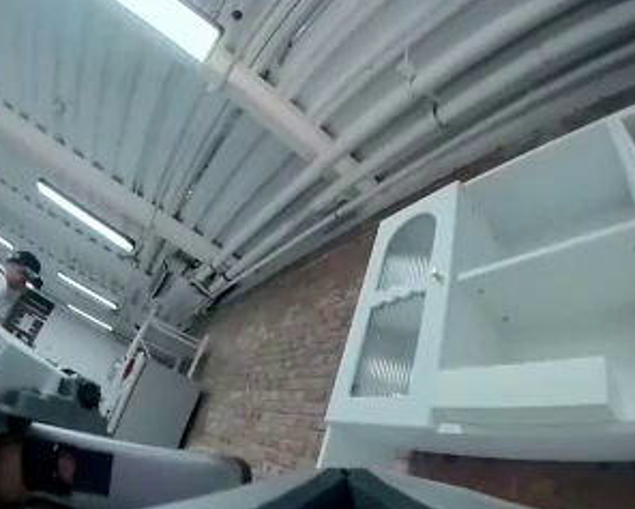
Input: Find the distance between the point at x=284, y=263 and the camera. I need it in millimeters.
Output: 2717 mm
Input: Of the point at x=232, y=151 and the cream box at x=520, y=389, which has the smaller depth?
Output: the cream box at x=520, y=389
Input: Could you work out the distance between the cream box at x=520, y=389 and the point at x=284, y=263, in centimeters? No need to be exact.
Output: 244 cm
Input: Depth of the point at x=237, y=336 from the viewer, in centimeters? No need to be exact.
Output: 263 cm
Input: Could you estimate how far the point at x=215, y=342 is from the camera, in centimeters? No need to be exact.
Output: 301 cm
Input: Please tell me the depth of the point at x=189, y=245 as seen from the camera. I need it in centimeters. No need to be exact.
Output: 340 cm
